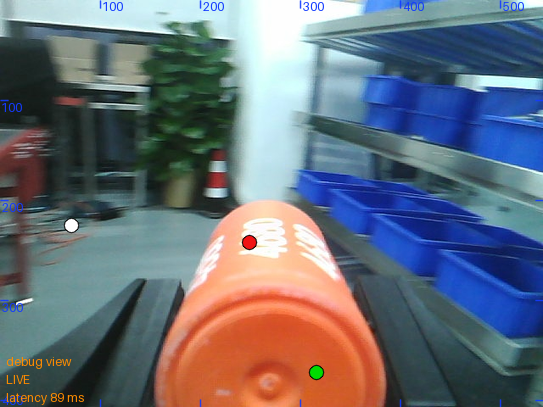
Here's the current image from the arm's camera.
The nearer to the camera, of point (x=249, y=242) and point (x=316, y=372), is point (x=316, y=372).
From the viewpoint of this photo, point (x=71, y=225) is three hundred forty-five centimetres away.
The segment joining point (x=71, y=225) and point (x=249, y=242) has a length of three hundred seventy-one centimetres.
